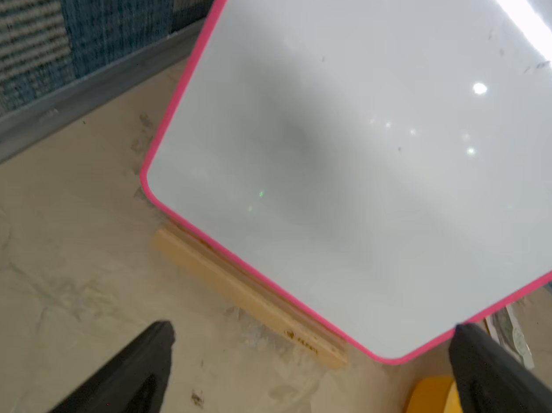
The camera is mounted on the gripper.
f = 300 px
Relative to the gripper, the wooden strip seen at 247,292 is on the left.
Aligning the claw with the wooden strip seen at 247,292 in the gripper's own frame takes 6cm to the left and 10cm down.
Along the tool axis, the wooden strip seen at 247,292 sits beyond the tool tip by 11cm.
